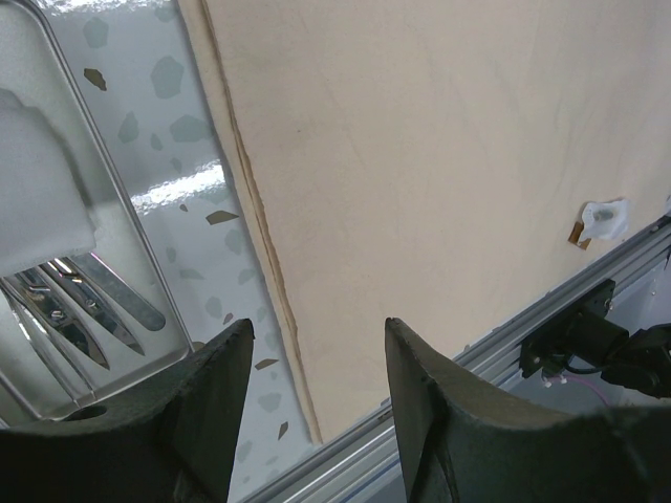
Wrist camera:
How much farther from the viewer is pixel <541, 246> than pixel <485, 48> in cm? Round it.
Answer:
Around 16 cm deeper.
Is pixel <628, 225> set back farther from the camera than pixel <269, 252>?
Answer:
yes
I'd like the distance from the camera to pixel <247, 367>. [cm] Round it.
Answer:
Close to 14 cm.
